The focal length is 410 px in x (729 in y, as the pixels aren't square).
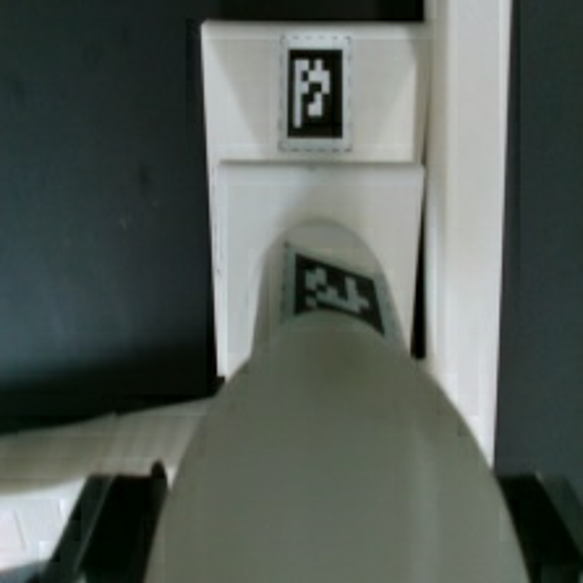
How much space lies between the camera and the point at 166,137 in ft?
0.58

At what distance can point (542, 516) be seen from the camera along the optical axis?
87 millimetres

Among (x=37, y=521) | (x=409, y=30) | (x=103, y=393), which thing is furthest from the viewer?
(x=103, y=393)

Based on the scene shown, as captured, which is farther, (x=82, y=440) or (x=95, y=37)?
(x=82, y=440)

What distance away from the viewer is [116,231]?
0.19 meters

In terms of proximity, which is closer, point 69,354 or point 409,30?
point 409,30

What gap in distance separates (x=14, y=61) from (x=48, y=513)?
0.11m

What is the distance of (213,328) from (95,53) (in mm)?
82

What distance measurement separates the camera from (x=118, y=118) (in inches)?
6.94

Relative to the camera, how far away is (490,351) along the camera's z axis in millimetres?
163

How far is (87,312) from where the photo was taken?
0.20 meters

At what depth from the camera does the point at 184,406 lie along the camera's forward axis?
192 mm

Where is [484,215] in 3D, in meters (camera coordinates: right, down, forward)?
(0.071, -0.016, 0.152)

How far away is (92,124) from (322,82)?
99mm

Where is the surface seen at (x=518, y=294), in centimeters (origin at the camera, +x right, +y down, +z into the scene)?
(10.4, 0.1, 18.9)

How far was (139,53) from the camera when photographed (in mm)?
170

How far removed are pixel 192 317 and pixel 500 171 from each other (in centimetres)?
13.4

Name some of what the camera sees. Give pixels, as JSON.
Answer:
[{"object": "bulb", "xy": [325, 430]}]
